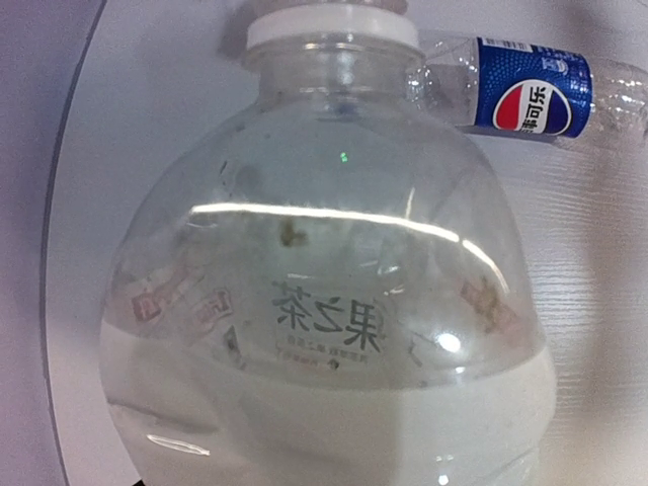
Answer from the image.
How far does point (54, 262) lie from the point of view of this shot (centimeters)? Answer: roughly 34.7 centimeters
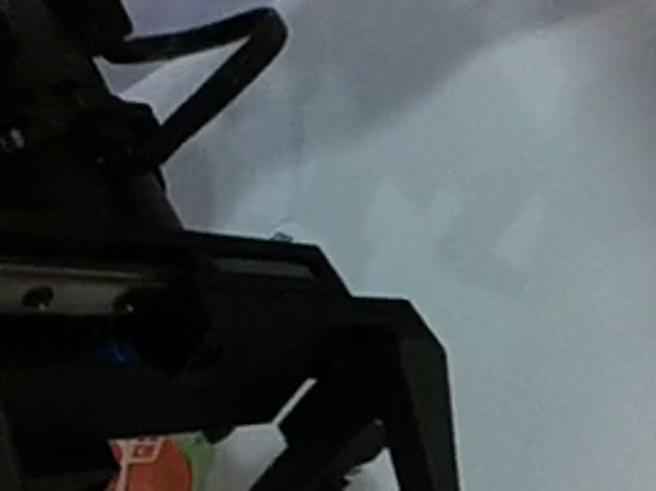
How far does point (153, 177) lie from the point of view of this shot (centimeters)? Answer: roughly 19.2 centimeters
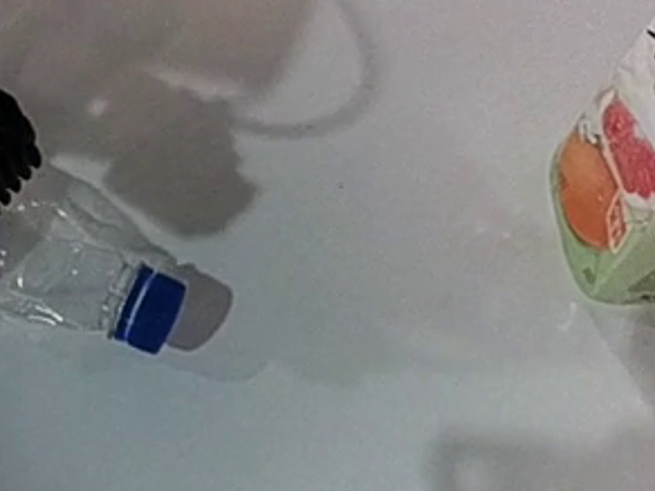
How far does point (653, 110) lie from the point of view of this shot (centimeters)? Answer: roughly 24.9 centimeters
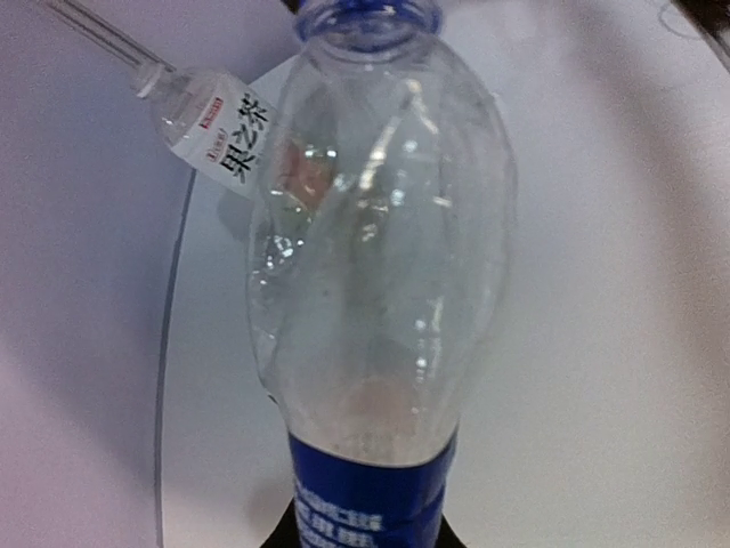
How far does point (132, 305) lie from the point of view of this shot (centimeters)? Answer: roughly 50.2 centimeters
